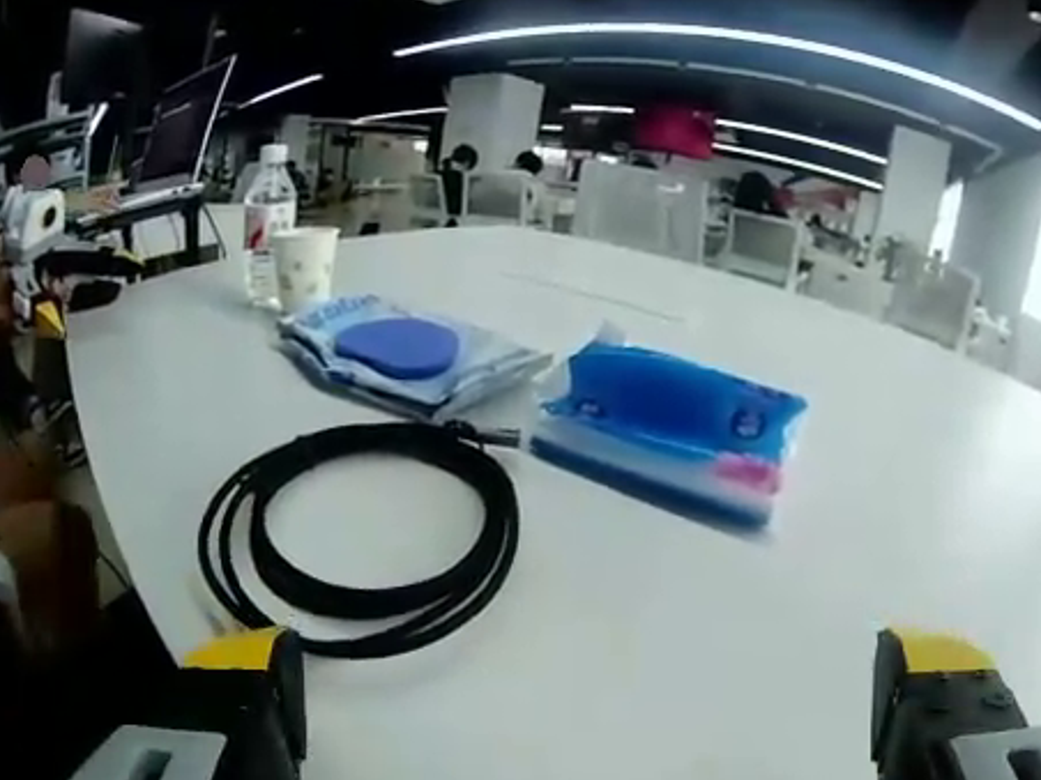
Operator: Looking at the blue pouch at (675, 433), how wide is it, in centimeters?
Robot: 7.4 cm
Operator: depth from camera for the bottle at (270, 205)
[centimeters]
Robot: 39.8 cm
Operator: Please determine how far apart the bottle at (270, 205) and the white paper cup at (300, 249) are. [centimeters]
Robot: 8.4 cm
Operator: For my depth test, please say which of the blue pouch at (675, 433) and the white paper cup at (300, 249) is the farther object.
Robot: the white paper cup
